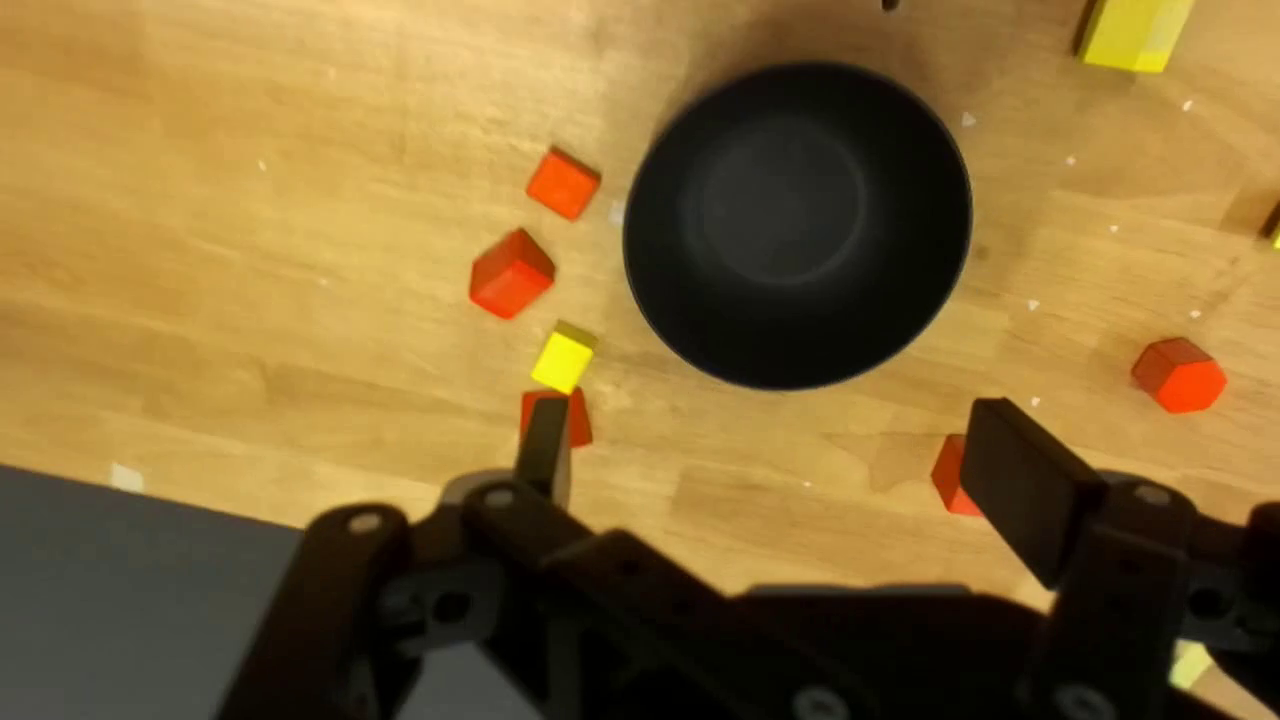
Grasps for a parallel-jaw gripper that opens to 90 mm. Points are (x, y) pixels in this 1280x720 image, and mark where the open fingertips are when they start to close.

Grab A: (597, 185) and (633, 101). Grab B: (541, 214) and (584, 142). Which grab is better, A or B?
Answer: B

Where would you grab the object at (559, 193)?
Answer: [[552, 216], [582, 144]]

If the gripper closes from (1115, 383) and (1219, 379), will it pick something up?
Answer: Yes

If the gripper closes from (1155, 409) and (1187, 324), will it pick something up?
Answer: Yes

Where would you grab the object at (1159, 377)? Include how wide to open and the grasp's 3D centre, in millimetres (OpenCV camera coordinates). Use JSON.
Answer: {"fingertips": [[1129, 402], [1212, 334]], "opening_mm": 58, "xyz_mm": [319, 3, 445]}

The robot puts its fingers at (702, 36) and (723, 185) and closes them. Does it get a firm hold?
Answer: Yes

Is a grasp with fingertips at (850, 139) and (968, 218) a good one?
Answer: No

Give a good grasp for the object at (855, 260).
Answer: [[853, 197], [877, 33]]

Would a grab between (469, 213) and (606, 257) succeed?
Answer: No

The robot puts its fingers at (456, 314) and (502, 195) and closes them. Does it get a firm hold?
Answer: No

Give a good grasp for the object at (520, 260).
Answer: [[448, 249], [580, 293]]

